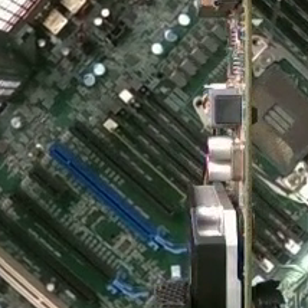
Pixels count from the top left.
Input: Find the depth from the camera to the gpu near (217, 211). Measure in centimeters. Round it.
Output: 15 cm
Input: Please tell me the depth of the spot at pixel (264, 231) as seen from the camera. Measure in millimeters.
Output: 384 mm
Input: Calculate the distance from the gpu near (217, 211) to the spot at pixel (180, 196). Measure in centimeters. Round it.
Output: 24 cm
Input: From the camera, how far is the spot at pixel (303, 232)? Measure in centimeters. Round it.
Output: 37 cm
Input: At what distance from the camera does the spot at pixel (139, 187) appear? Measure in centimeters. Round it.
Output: 38 cm
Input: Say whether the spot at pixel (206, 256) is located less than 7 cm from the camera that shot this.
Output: Nope
